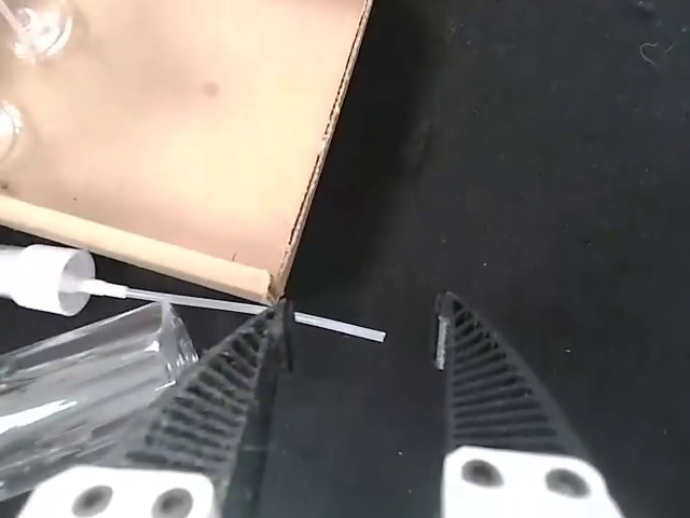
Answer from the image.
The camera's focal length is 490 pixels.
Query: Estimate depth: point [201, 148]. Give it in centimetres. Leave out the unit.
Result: 19.0
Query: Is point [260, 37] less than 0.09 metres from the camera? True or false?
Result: False.
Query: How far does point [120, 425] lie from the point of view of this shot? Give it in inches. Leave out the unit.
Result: 6.6
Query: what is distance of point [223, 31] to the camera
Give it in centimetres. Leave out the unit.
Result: 19.9
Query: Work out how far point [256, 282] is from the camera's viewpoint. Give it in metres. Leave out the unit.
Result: 0.134
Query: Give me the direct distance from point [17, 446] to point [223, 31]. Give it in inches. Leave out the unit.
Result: 6.7
